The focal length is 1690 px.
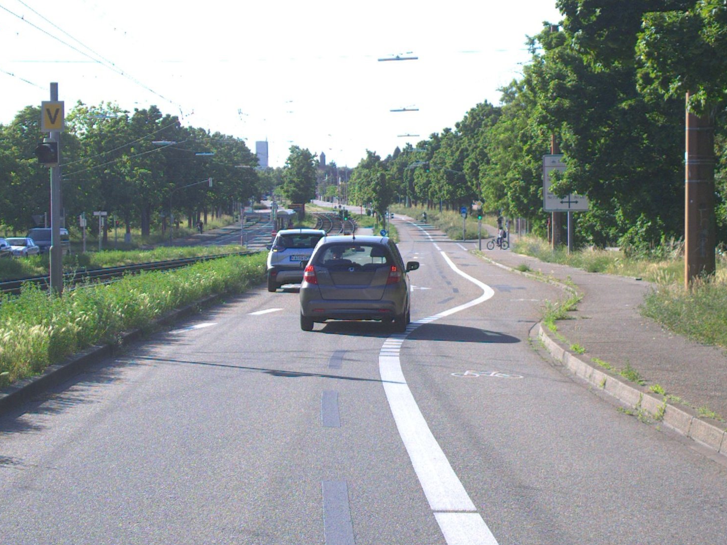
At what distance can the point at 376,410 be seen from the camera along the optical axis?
584 inches

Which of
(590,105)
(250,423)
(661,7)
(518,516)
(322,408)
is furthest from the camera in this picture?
(590,105)

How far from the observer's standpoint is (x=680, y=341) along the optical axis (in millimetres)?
22815

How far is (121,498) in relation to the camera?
9.80 m

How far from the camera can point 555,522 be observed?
9149 mm

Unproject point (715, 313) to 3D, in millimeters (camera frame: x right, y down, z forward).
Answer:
(4853, 553, 23366)

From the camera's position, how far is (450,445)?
1245cm

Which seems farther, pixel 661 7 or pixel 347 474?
pixel 661 7

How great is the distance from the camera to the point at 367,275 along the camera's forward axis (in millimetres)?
25352

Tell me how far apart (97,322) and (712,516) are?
11888mm

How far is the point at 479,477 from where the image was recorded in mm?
10838

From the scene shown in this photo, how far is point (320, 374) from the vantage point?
18.6 metres

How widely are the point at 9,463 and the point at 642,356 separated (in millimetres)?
10441

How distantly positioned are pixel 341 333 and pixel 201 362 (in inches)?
241

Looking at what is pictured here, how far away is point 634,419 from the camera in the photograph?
48.2 feet

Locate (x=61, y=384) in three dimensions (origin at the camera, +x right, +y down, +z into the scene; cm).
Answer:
(-294, 108, 1644)

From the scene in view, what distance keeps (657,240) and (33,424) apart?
4891 centimetres

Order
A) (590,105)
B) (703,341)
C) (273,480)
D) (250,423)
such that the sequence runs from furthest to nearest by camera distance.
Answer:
(590,105), (703,341), (250,423), (273,480)

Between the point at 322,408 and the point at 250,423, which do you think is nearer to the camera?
the point at 250,423

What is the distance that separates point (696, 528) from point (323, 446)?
12.6 ft

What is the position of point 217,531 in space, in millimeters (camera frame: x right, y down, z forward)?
(-750, 1325, 8700)

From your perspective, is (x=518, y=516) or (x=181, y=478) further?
(x=181, y=478)

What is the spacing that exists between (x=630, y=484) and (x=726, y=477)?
3.01ft
